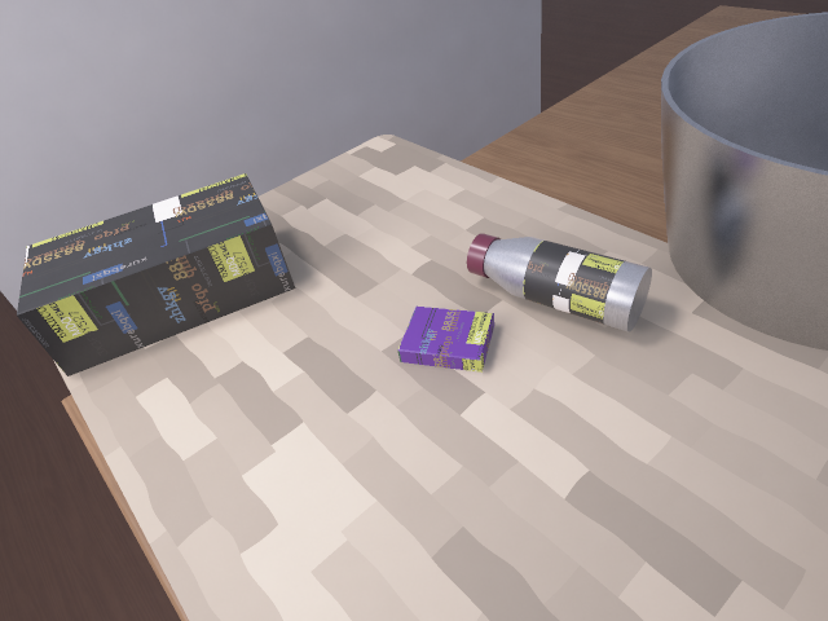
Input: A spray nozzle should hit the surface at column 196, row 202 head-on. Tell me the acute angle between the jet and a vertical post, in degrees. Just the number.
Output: 0
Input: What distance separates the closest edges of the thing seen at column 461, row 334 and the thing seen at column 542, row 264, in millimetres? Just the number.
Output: 22
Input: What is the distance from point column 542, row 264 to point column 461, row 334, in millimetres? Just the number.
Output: 69
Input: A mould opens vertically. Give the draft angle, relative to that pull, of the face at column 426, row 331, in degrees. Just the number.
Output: 90
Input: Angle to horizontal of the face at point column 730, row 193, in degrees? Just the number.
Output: 81
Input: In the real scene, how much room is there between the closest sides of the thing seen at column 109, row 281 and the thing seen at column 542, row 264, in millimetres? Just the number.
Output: 137
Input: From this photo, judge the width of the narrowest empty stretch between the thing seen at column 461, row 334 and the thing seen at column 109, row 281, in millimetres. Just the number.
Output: 109
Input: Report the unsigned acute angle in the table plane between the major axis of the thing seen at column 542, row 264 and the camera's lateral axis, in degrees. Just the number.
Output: 35
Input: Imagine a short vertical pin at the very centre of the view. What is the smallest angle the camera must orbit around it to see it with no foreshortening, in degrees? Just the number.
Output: 42
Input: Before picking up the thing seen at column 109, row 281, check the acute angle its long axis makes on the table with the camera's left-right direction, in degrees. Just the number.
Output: 25
